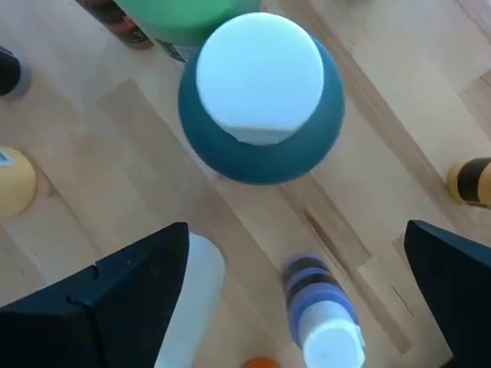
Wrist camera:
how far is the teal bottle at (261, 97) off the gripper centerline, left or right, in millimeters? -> left 13mm
